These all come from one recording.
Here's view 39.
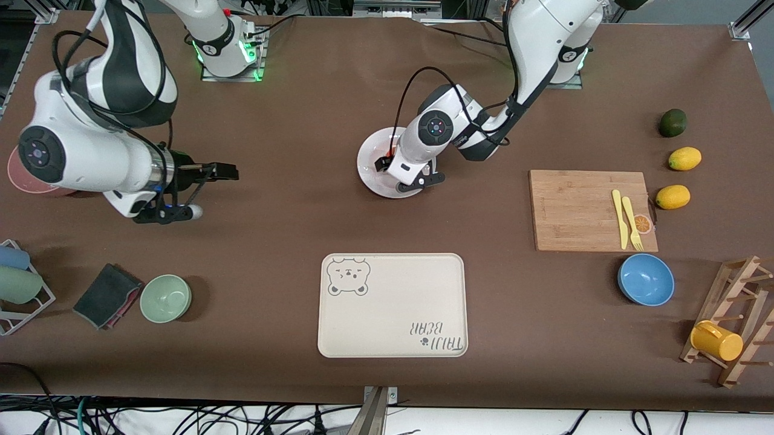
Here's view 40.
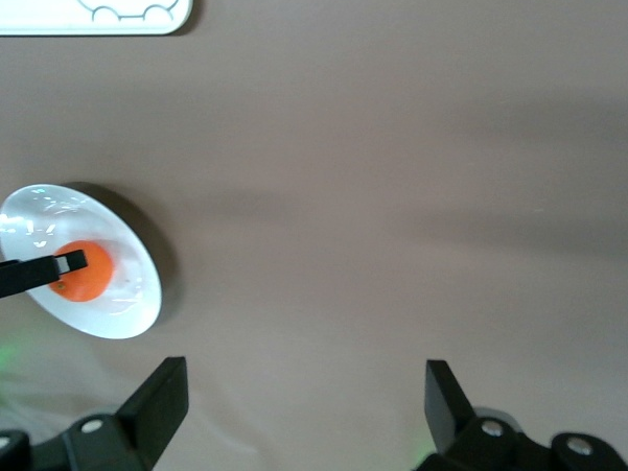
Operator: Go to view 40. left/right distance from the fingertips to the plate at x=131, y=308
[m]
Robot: Left: 0.255 m
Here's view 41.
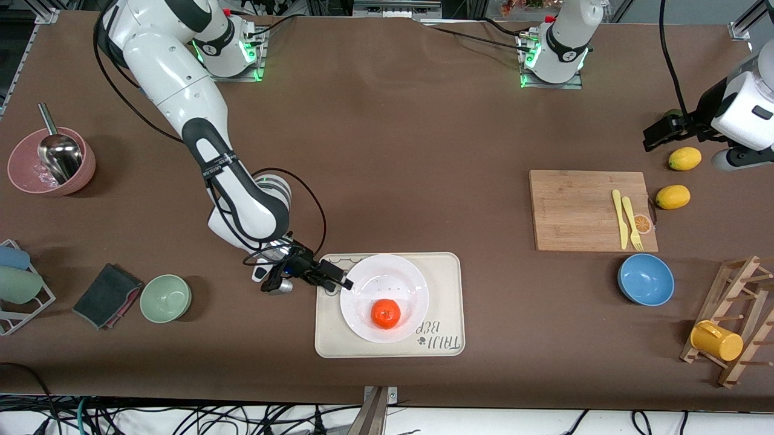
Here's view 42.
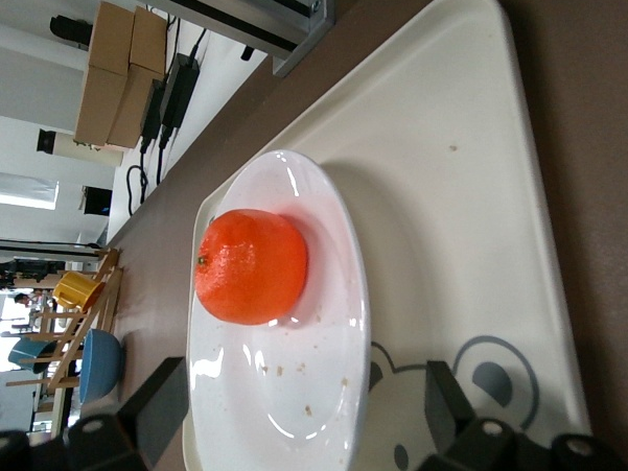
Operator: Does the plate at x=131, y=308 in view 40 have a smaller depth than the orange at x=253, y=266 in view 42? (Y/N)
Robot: N
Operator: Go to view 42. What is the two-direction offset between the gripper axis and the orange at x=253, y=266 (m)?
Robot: Left: 0.035 m, up: 0.027 m
